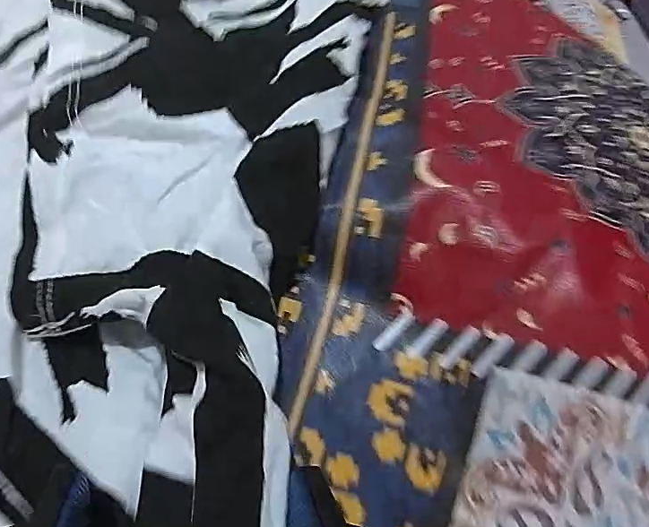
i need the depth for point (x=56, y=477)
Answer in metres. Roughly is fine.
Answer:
Looks like 0.10 m.
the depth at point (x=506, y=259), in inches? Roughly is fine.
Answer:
6 in.
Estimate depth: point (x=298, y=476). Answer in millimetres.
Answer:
112 mm.
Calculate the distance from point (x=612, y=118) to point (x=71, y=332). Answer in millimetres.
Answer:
212 mm or so.
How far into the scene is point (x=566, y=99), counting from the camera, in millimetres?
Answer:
Maybe 205 mm.
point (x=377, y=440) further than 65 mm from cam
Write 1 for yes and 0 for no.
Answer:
1
